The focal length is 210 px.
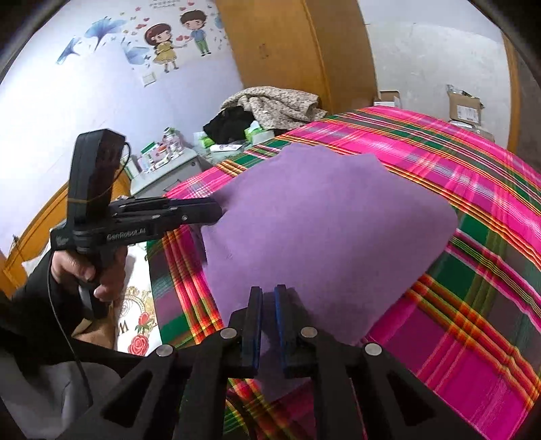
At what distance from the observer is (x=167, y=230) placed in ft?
0.538

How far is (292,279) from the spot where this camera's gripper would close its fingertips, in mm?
17

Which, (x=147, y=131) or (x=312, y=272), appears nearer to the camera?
(x=312, y=272)

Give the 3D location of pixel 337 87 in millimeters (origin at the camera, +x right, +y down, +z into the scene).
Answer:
(371, -806, 852)

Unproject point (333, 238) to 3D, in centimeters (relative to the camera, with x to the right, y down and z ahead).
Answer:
(4.4, 0.1, 13.7)

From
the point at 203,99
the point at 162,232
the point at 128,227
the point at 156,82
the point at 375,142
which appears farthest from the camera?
the point at 203,99

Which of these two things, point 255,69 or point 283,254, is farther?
point 255,69

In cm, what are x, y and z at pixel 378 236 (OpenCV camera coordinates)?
(7.4, -0.1, 12.6)

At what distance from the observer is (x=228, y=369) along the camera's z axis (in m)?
0.063

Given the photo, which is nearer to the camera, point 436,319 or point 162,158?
point 436,319

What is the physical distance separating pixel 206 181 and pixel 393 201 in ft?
1.017

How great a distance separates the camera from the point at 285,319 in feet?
0.285

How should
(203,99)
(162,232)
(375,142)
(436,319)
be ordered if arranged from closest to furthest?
(436,319), (162,232), (375,142), (203,99)

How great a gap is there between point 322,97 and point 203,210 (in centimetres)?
104.6

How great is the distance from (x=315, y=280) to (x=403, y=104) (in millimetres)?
1484

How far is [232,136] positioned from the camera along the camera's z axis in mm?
877

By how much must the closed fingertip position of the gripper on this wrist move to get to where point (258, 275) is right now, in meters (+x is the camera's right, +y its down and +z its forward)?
(-0.008, -0.011, 0.014)

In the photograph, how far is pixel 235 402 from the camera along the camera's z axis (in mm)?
105

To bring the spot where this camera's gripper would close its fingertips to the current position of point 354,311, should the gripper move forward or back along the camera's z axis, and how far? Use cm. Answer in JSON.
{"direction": "back", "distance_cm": 2.2}

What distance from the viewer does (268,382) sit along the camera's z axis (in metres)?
0.097

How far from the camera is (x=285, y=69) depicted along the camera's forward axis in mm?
902

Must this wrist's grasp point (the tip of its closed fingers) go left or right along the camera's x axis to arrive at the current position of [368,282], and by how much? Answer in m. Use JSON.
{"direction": "right", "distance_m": 0.058}

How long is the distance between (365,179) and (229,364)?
177mm

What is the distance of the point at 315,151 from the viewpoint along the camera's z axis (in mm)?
240

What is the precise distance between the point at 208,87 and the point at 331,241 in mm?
1608

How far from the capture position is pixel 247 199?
20.8cm

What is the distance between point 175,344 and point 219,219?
12.5 cm
